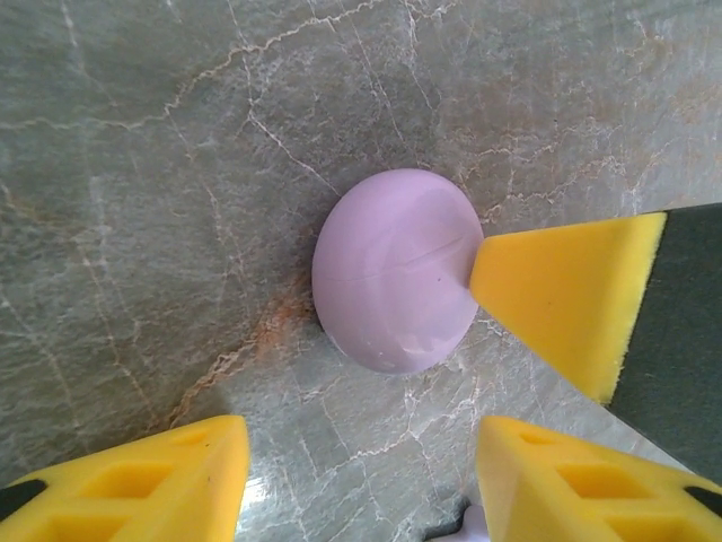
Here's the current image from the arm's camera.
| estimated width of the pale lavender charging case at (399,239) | 3.8 cm |
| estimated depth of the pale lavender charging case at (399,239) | 9.5 cm |
